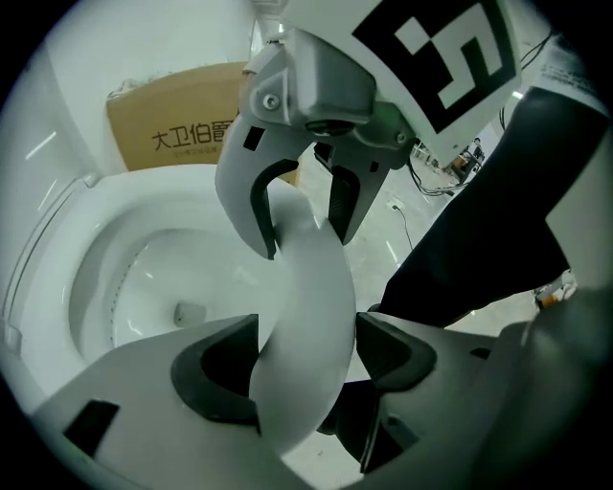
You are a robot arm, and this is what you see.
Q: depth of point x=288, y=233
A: The depth is 13.0 cm.
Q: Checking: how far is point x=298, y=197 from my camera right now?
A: Around 14.9 cm.
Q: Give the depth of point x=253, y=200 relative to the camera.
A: Close to 8.1 cm.
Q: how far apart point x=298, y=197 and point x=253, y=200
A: About 7.5 cm, straight-line.
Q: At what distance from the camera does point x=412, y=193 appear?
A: That's 128.9 cm.
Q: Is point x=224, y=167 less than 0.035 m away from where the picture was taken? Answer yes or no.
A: no
